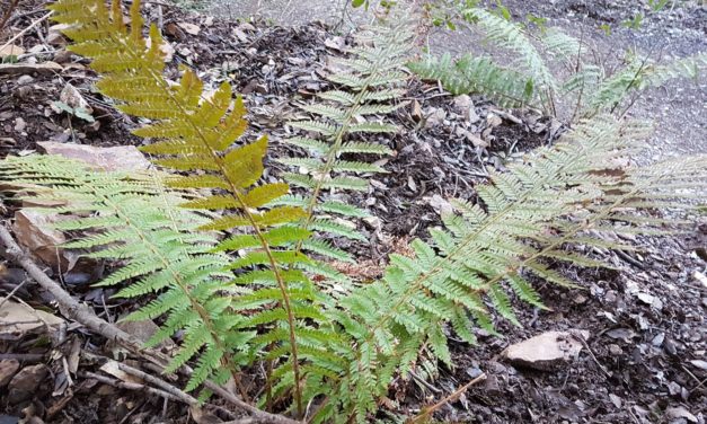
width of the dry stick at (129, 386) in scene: 0.01 m.
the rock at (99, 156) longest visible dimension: 0.18 m.
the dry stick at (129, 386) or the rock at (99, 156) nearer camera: The dry stick.
